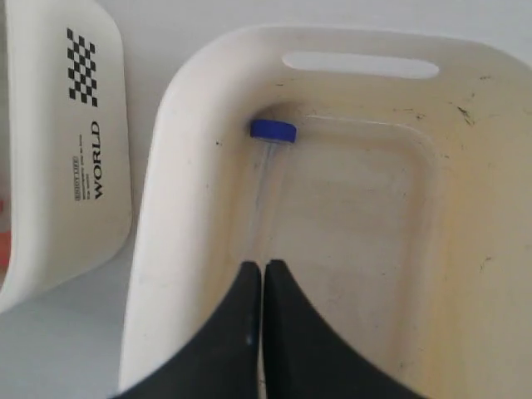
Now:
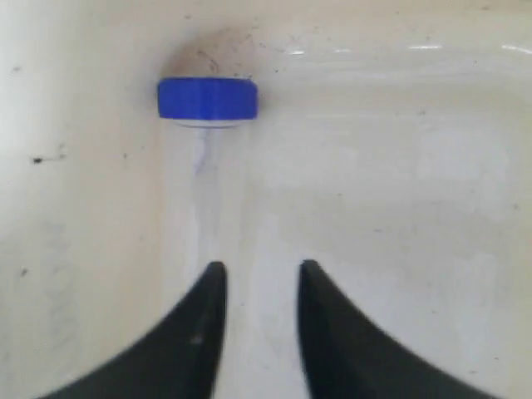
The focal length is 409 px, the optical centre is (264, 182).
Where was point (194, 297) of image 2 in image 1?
on the gripper
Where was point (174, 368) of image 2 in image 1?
on the gripper
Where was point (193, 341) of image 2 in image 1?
on the gripper
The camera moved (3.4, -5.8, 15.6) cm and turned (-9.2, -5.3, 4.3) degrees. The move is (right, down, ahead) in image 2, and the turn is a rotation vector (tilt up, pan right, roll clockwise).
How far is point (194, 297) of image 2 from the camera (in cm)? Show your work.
Same point in image 1: it moves with the camera, so can't triangulate
Estimated depth: about 9.4 cm
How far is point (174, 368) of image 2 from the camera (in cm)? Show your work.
Same point in image 1: it moves with the camera, so can't triangulate
Estimated depth: about 6.8 cm
